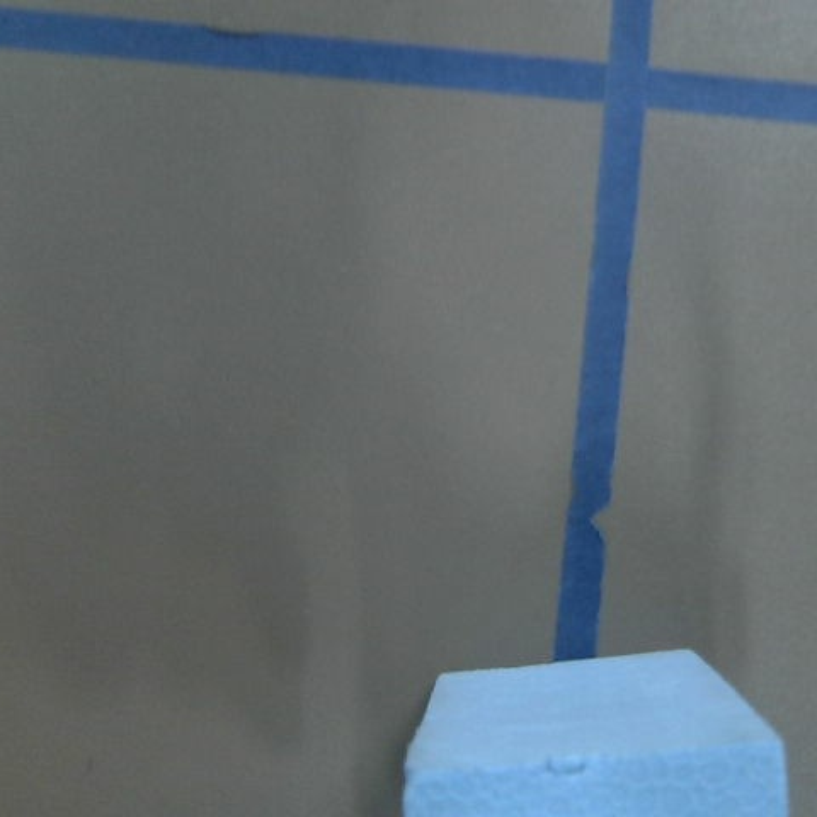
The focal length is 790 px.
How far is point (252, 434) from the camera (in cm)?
18.7
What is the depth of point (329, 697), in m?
0.184
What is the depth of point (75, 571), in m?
0.184
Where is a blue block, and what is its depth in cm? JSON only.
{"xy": [632, 736], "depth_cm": 12.2}
